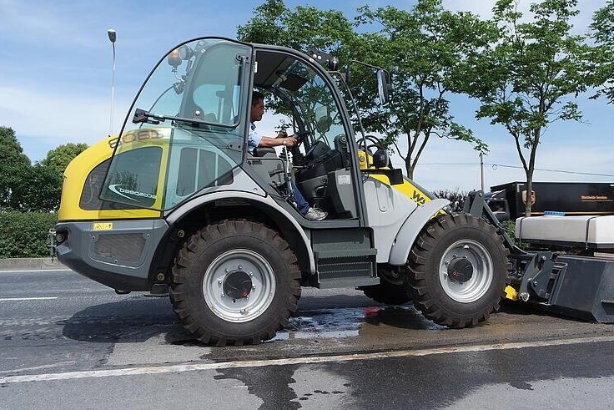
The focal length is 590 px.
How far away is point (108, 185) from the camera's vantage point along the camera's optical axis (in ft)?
15.8

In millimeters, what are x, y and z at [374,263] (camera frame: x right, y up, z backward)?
(606, -526, -5337)

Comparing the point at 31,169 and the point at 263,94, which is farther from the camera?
the point at 31,169

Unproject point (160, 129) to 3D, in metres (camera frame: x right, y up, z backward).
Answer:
(-1.19, 0.62, -4.89)

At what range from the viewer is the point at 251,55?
5.16 metres

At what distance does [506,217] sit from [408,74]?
9910mm

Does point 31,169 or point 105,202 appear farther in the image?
point 31,169

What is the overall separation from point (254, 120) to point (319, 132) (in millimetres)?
760

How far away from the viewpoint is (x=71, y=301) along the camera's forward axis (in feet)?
25.7

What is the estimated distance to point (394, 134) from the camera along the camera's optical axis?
17.0 meters

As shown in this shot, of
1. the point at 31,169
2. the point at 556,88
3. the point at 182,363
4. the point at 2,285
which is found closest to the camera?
the point at 182,363

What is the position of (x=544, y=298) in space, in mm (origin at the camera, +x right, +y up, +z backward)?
(2419, -953, -5970)

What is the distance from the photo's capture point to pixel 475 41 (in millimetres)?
16750

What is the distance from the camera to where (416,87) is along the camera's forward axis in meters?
16.9

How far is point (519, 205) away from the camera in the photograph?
2050cm

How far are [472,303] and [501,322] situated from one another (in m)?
0.60

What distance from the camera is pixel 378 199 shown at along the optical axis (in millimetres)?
5507

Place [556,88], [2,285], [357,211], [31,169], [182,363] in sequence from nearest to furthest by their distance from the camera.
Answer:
1. [182,363]
2. [357,211]
3. [2,285]
4. [556,88]
5. [31,169]

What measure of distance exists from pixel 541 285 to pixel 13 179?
1904 centimetres

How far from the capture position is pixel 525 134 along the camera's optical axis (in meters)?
18.1

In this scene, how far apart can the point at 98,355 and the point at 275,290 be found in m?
1.50

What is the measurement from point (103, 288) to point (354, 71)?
29.1 ft
